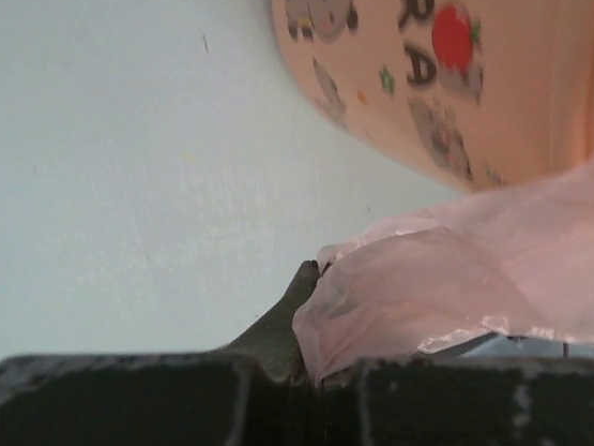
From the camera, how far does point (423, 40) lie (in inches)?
6.56

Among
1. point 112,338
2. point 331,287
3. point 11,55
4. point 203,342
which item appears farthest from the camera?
point 203,342

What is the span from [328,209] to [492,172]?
0.223 metres

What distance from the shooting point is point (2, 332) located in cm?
30.3

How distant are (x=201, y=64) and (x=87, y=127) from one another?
8.0 centimetres

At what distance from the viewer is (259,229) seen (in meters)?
0.364

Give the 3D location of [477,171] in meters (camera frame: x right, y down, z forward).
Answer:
(0.072, -0.021, 0.179)

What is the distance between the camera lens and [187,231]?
336mm

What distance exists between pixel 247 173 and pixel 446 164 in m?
0.175

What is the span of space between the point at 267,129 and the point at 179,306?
149 millimetres

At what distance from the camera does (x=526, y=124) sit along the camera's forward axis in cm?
13.8

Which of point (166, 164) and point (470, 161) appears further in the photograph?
point (166, 164)

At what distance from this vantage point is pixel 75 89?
27.1cm

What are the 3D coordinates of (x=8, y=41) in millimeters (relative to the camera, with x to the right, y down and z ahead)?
(-152, -95, 249)

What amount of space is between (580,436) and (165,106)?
0.299 metres

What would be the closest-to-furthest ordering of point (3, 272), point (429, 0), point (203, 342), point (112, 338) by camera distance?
point (429, 0) → point (3, 272) → point (112, 338) → point (203, 342)

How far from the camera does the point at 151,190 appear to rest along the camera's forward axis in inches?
12.31

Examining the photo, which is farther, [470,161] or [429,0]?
[470,161]

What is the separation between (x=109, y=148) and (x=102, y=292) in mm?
101

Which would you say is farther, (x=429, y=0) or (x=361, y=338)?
(x=429, y=0)

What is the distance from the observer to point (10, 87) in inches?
10.09

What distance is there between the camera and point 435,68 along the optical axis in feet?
0.543

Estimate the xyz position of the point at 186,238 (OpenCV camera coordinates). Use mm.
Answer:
(-79, 11, 338)
